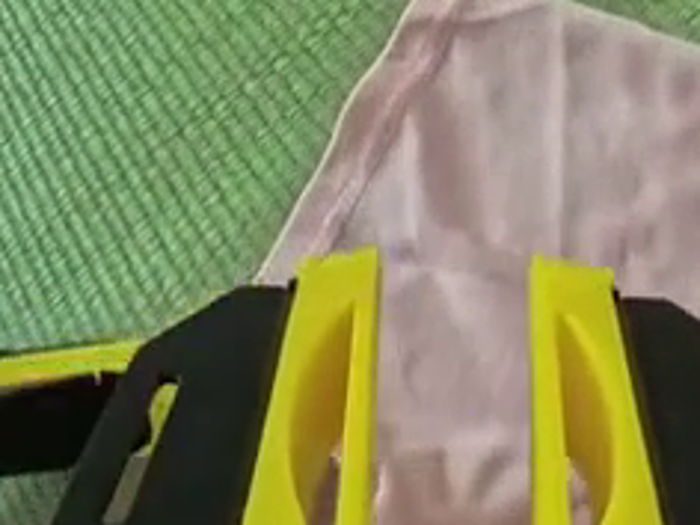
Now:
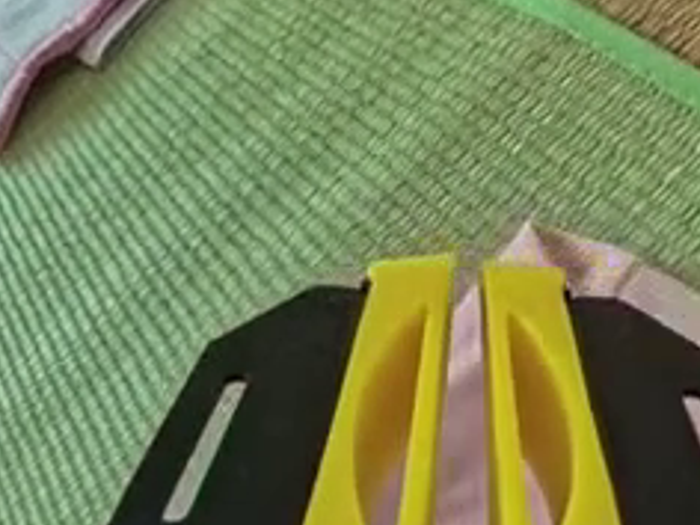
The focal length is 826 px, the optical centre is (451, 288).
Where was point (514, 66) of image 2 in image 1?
out of view
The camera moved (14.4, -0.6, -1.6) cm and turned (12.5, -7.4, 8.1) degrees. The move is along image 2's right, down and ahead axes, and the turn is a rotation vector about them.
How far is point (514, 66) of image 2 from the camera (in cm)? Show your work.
Same point in image 1: out of view, so can't triangulate
Estimated depth ≈ 26.7 cm
